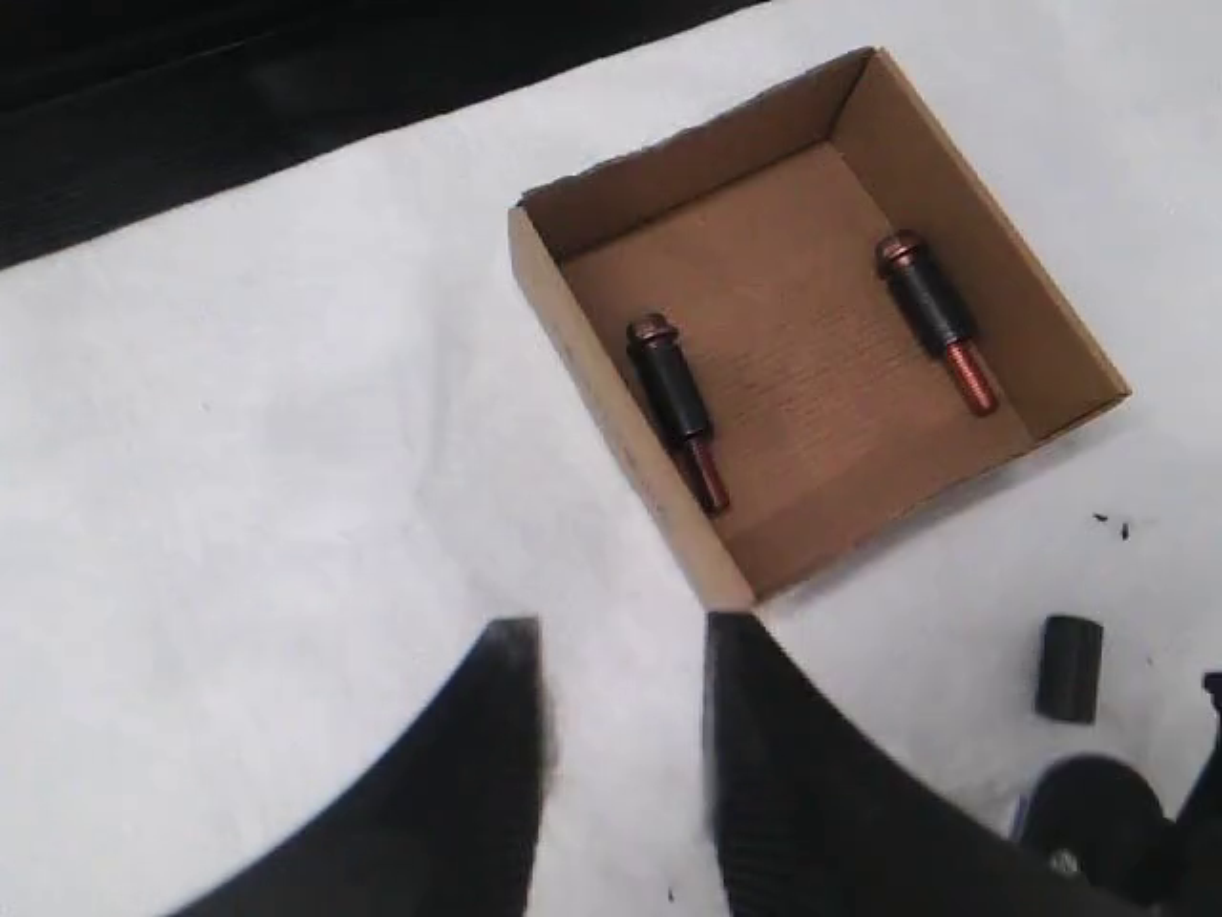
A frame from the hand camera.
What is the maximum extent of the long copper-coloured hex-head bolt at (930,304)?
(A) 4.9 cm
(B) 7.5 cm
(B)
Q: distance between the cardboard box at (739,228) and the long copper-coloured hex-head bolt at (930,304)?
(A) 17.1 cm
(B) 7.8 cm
(B)
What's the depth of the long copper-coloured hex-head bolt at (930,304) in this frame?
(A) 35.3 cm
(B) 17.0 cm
(A)
